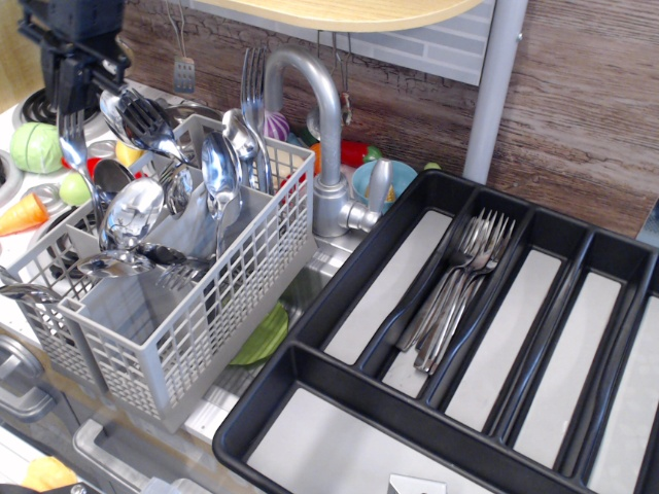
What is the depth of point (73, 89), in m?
0.46
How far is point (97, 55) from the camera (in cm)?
43.9
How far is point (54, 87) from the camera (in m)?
0.48
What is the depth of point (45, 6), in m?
0.46
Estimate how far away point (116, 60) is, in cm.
43.8
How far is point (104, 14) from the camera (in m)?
0.45
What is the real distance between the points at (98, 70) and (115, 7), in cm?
4.7
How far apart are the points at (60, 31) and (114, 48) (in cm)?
3.9
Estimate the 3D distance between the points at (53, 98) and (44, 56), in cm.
3.4
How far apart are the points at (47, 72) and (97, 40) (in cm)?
5.0
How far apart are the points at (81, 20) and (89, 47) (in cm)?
1.9
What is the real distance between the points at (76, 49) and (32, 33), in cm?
3.7
